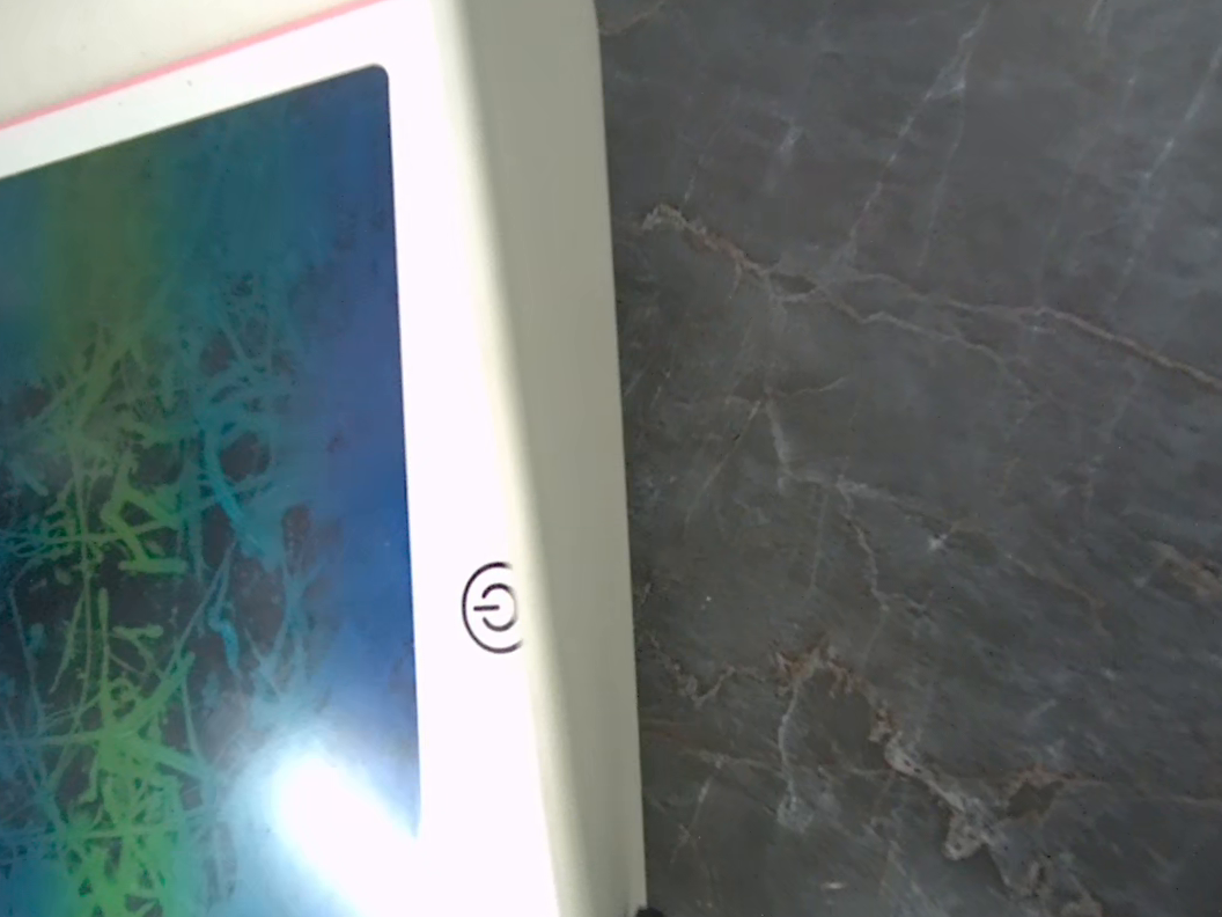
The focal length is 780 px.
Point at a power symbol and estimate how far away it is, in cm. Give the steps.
Pixel: (490, 604)
Opposite edges: (487, 563), (493, 653)
Apparent size = sqrt((493 - 487)**2 + (653 - 563)**2) = 90 px
Actual size ~ 1.4 cm
Depth = focal length * actual size / apparent size = 780 * 1.4 / 90 = 12.1 cm
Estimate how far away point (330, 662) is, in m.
0.131
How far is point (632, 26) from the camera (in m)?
0.148
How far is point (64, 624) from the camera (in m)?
0.145
